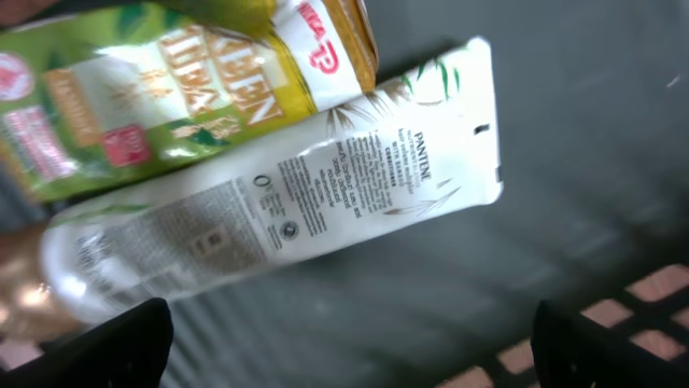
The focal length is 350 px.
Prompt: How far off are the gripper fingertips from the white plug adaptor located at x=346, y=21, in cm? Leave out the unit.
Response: not found

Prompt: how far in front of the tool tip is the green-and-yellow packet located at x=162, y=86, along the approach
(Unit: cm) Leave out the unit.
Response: 4.9

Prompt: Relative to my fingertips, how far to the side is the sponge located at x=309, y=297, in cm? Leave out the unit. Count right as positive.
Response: not in the image

